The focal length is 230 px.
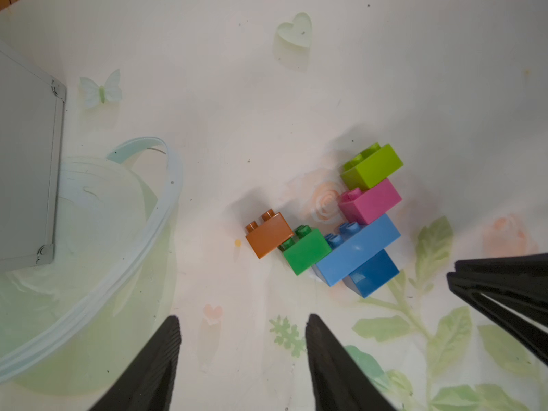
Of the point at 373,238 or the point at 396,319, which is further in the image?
the point at 396,319

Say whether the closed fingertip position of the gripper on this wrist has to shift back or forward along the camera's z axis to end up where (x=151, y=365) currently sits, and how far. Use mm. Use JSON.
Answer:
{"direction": "back", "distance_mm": 32}

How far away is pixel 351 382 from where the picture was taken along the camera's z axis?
70mm

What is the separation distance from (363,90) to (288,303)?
19.8 cm

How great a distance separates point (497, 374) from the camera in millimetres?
219

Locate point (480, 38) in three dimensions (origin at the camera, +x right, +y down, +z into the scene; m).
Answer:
(0.194, -0.149, 0.242)

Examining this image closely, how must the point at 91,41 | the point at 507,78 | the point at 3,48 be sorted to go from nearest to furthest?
1. the point at 3,48
2. the point at 91,41
3. the point at 507,78

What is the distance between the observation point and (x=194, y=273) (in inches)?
7.94

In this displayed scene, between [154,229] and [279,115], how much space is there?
154 mm

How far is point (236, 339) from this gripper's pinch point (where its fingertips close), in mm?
124

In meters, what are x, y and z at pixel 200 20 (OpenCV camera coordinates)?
(-0.074, -0.175, 0.219)

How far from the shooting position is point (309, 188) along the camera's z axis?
0.713 feet

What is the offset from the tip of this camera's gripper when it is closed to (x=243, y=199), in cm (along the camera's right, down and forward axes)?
(-1.7, -5.3, 11.5)

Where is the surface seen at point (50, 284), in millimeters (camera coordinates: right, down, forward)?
(-205, 68, 188)

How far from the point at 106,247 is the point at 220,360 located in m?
0.14

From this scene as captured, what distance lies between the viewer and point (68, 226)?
193 mm

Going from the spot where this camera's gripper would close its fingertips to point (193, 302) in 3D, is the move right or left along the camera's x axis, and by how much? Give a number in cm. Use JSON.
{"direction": "left", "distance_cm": 6.0}

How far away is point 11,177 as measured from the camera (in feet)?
0.48

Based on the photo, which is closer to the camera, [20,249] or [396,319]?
[20,249]

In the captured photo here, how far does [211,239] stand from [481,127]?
26.5cm

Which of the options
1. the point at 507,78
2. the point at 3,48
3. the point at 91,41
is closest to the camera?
the point at 3,48

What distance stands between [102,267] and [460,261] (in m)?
0.29

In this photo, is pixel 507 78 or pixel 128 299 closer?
pixel 128 299

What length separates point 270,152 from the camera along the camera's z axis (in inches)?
8.52

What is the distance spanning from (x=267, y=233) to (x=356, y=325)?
112mm

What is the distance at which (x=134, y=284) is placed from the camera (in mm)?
196

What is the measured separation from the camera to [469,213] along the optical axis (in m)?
0.23
